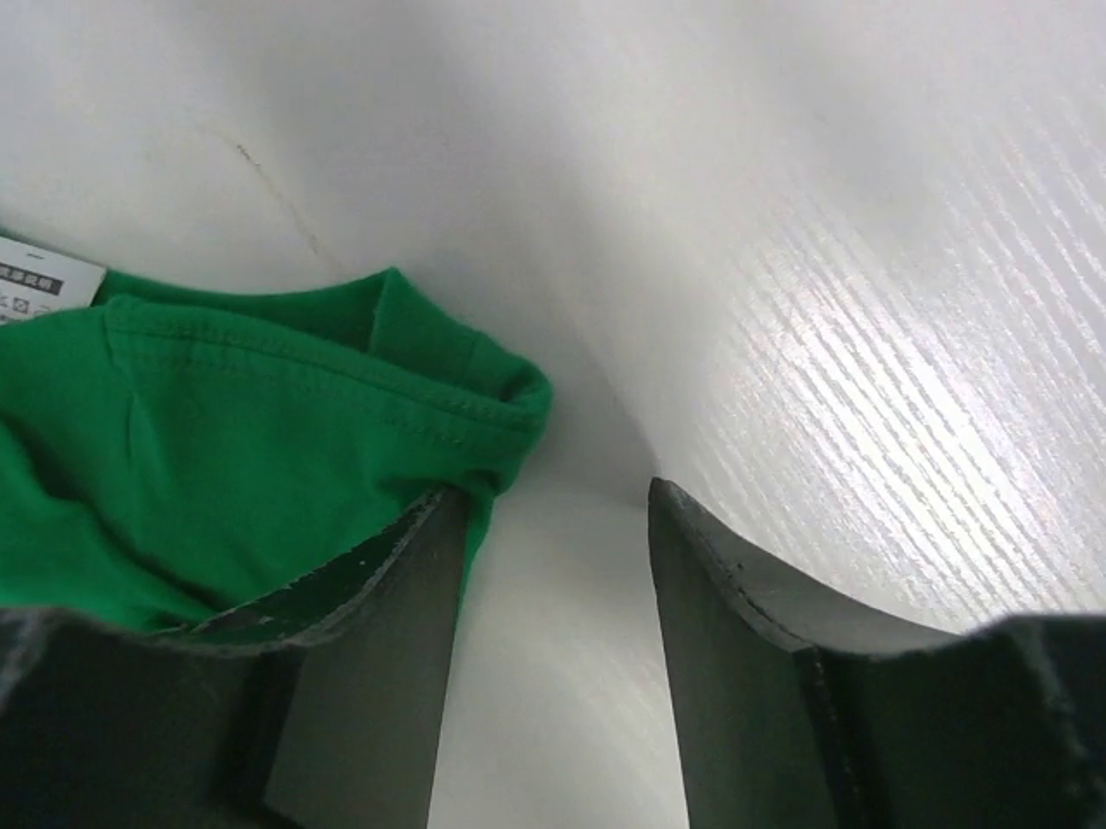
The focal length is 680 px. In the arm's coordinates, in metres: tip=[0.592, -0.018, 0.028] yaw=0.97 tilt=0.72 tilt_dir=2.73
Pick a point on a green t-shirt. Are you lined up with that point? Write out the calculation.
Green t-shirt: pixel (204, 444)
Going straight down, the gripper lands at: (564, 471)
Error right in the image ≈ -0.080 m
Error up in the image ≈ 0.008 m
Image right, in the arm's axes = (cos(yaw), sin(yaw)) = (cos(0.97), sin(0.97)) = (0.565, 0.825)
Image up, in the arm's axes = (-sin(yaw), cos(yaw)) = (-0.825, 0.565)
Move = error right × image right + error up × image up = -0.080 × (0.565, 0.825) + 0.008 × (-0.825, 0.565) = (-0.052, -0.061) m
Target = tip + move = (0.592, -0.018) + (-0.052, -0.061) = (0.540, -0.079) m
Length of the move = √((-0.052)² + (-0.061)²) = 0.080 m
Lined up (within 0.02 m)? 0.080 ≥ 0.02, so no
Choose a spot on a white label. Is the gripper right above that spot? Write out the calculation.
White label: pixel (40, 280)
Going straight down, the gripper lands at: (564, 471)
Error right in the image ≈ -0.120 m
Error up in the image ≈ 0.045 m
Image right, in the arm's axes = (cos(yaw), sin(yaw)) = (cos(0.97), sin(0.97)) = (0.565, 0.825)
Image up, in the arm's axes = (-sin(yaw), cos(yaw)) = (-0.825, 0.565)
Move = error right × image right + error up × image up = -0.120 × (0.565, 0.825) + 0.045 × (-0.825, 0.565) = (-0.105, -0.074) m
Target = tip + move = (0.592, -0.018) + (-0.105, -0.074) = (0.487, -0.092) m
Length of the move = √((-0.105)² + (-0.074)²) = 0.128 m
Lined up (within 0.02 m)? 0.128 ≥ 0.02, so no
